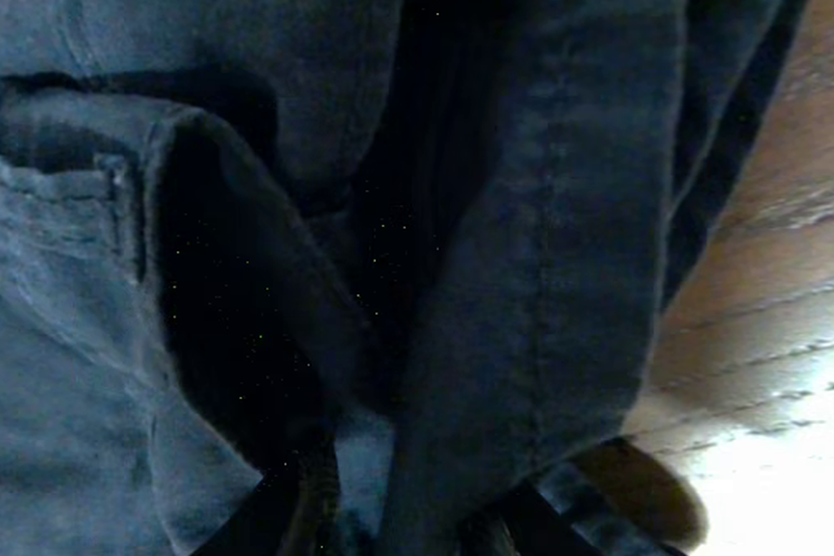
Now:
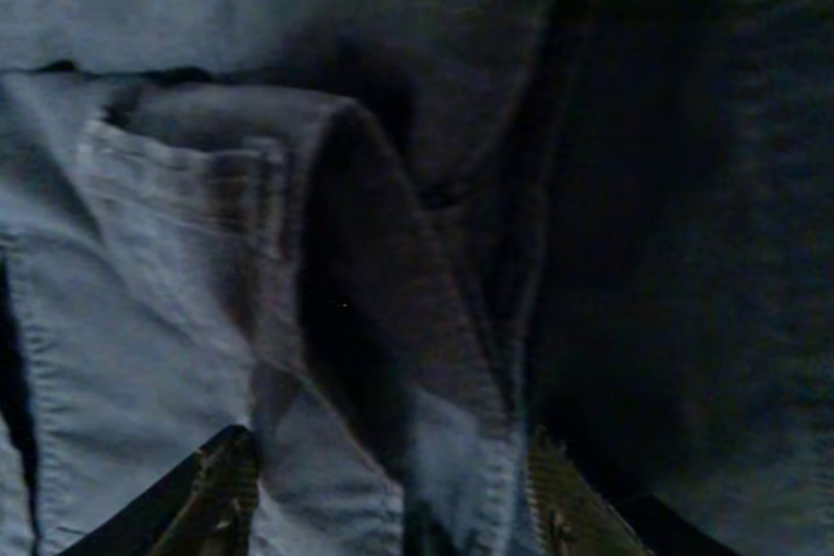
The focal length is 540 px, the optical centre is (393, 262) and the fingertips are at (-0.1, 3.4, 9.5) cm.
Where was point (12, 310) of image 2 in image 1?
out of view
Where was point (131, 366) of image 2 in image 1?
[28, 389]
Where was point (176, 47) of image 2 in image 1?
[29, 49]
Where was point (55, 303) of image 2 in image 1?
out of view
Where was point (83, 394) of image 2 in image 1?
out of view
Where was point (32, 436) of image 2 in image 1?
out of view
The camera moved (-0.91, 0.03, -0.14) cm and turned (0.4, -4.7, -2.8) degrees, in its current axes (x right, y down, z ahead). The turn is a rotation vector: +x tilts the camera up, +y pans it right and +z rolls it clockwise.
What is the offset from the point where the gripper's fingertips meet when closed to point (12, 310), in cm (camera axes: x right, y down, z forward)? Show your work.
In image 1: out of view, so can't triangulate
Depth by eye ≈ 12.0 cm
Right of the camera = (x − centre x) × depth ÷ focal length = (12 − 393) × 12.0 ÷ 540 = -8.5 cm
Down from the camera = (y − centre y) × depth ÷ focal length = (310 − 262) × 12.0 ÷ 540 = 1.1 cm
Offset = (right, down, depth) − fingertips = (-8.5, 1.1, 12.0) − (-0.1, 3.4, 9.5) = (-8.4, -2.3, 2.5) cm
Would closing now pinch that exact spot? no
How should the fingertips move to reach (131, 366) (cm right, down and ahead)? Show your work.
In image 1: (28, 389)
Lens distortion: small
With the camera's turn undone = (28, 389) rotated by (-0.4, 4.7, 2.8) degrees = (83, 370)
Parallax in x = 83 − 131 = -48 px
Pixels from centre = 83 − 393 = -310 px
Depth = (focal length × move right − pixels from centre × move ahead) ÷ parallax = (540 × (-0.91) − (-310) × (-0.14)) ÷ (-48) = (-491.4 − 43.4) ÷ (-48) = -534.8 ÷ (-48) = 11.1 cm
Right of the camera = (x − centre x) × depth ÷ focal length = (131 − 393) × 11.1 ÷ 540 = -5.4 cm
Down from the camera = (y − centre y) × depth ÷ focal length = (366 − 262) × 11.1 ÷ 540 = 2.1 cm
Offset = (right, down, depth) − fingertips = (-5.4, 2.1, 11.1) − (-0.1, 3.4, 9.5) = (-5.3, -1.3, 1.6) cm
Would closing now pinch that exact spot? no
